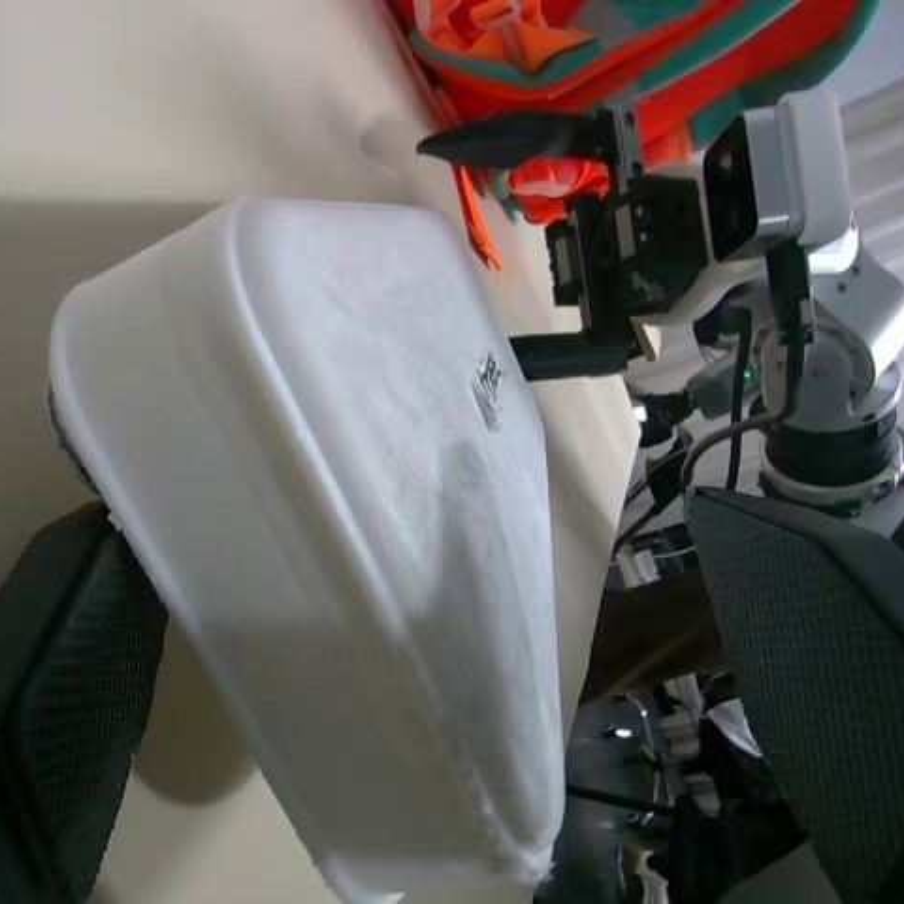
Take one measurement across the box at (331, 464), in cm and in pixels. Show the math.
True size: about 7.7 cm
Edge pixels: (199, 221), (549, 865)
Size in pixels = sqrt((549 - 199)^2 + (865 - 221)^2) = 733 px
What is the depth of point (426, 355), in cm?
11.0
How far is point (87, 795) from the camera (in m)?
0.070
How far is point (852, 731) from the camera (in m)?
0.067
